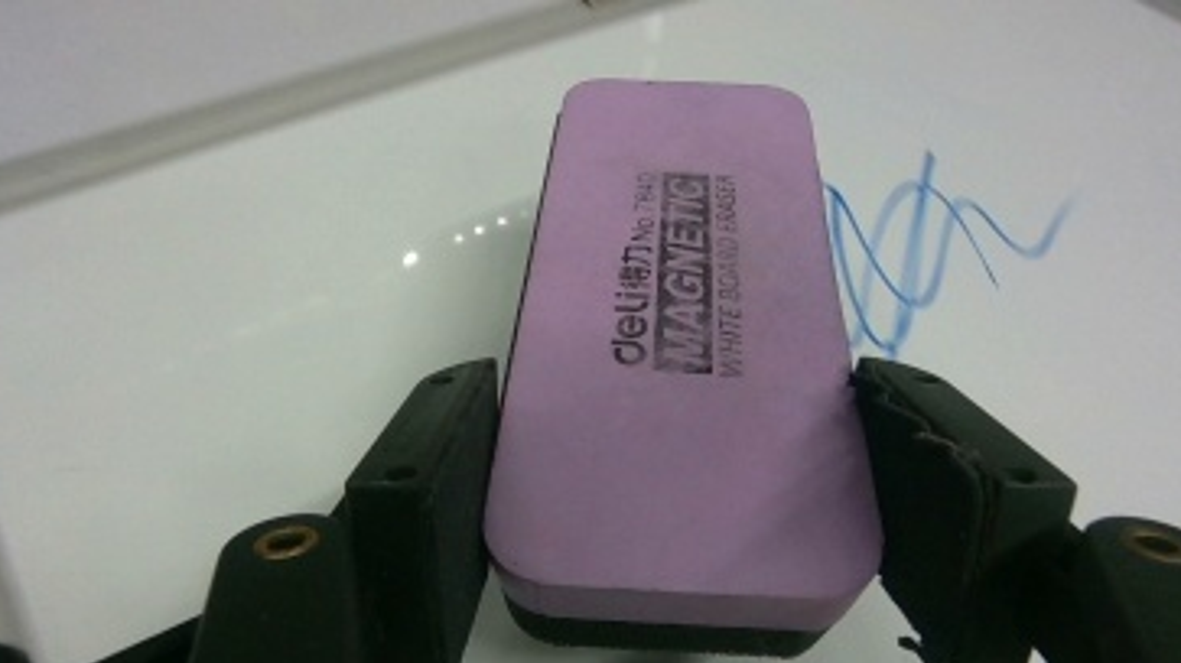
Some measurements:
With left and right reversed by mistake, which of the purple eraser or the scribble would be picked as 'the one on the right'?
[A] the purple eraser
[B] the scribble
=> A
Cropping steadily from the right border, which object starts losing pixels first: the purple eraser or the scribble?
[A] the scribble
[B] the purple eraser
=> A
